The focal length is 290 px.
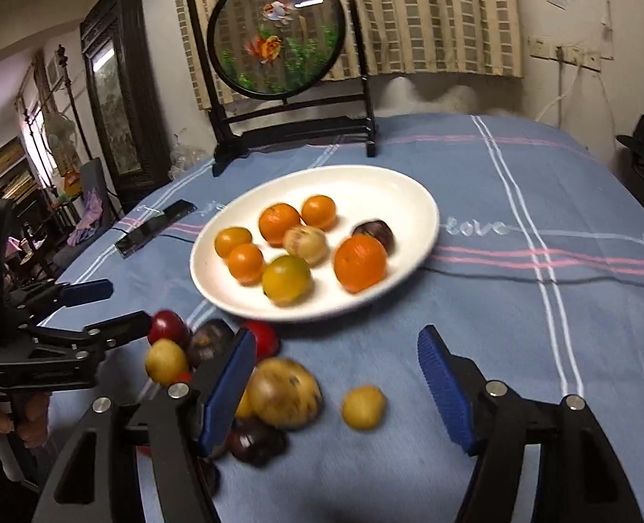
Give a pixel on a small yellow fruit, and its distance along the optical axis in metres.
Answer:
[363,406], 0.148 metres

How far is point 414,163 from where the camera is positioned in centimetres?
41.9

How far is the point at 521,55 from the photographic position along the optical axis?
616 mm

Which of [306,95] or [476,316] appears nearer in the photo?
[476,316]

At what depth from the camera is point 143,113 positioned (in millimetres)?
1256

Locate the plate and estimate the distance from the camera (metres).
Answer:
(317,310), 0.195 metres

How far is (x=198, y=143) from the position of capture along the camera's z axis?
147.4 cm

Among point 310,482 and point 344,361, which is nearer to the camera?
point 310,482

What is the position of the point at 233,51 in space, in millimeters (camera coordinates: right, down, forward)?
(-194, -436, 479)

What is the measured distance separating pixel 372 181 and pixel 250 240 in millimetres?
165

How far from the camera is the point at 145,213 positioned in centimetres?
49.6

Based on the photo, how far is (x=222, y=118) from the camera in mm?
590

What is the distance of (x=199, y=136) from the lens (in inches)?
56.83

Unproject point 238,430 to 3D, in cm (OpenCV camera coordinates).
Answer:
(-5.0, 9.9, 14.6)

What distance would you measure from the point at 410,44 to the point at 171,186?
90.1 cm

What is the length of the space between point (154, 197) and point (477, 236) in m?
0.59

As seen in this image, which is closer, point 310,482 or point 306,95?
point 310,482

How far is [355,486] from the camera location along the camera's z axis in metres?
0.12

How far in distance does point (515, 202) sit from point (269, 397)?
320mm
